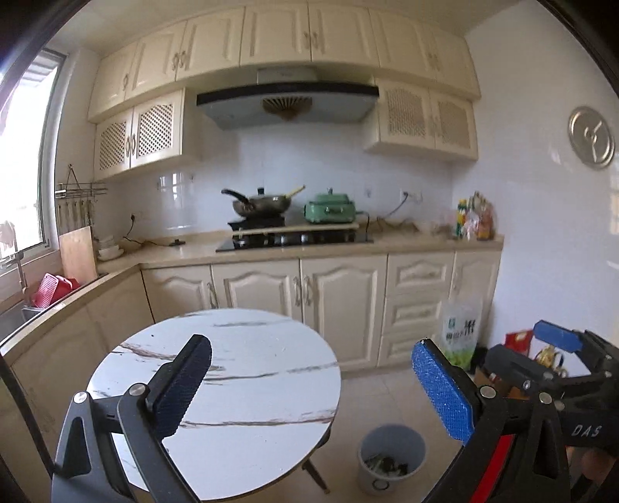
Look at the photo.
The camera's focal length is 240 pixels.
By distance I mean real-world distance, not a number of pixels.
How far does the point at column 373, row 375 sit from the point at column 357, row 143? Tell me briefly. -> About 1.58 metres, straight-line.
Not the pixel distance, the real one: how far is the marble table at pixel column 248, row 372 from the point at column 341, row 124? Tell me briefly. -> Just about 1.74 metres.
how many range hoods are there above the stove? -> just one
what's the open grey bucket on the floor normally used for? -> holding trash
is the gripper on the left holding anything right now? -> no, nothing
